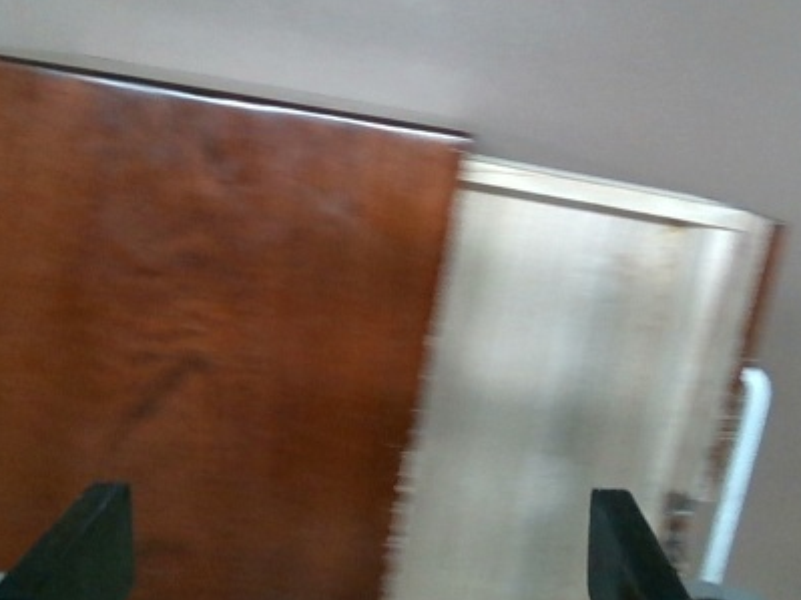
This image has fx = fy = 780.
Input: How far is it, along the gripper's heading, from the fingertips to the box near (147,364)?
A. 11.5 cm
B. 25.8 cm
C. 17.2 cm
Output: C
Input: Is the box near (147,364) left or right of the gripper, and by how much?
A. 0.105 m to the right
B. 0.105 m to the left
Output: B
